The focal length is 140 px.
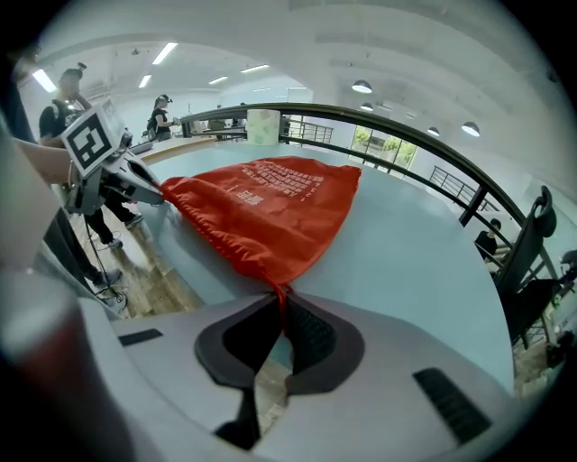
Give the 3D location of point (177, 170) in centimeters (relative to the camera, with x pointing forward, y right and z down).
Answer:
(33.6, -33.9, -17.5)

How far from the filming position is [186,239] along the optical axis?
0.150 meters

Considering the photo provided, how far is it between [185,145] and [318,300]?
124.2 cm

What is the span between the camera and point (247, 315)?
67 mm

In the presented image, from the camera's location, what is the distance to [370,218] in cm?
22.7

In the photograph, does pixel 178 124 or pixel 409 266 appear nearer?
pixel 409 266

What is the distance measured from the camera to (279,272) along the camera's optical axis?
123mm

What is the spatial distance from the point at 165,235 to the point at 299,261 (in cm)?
18.3

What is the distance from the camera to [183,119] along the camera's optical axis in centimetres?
119.0

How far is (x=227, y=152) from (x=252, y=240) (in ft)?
1.715

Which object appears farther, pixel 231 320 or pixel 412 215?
pixel 412 215

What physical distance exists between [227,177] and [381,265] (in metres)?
0.285

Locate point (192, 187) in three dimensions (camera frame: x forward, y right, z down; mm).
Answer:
(174, -139, -58)

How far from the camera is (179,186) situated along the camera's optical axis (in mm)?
173

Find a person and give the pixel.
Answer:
(164, 112)

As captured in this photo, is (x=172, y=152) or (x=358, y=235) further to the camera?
(x=172, y=152)

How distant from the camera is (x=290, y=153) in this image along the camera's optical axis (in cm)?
53.6

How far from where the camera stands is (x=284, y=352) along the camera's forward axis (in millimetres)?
84
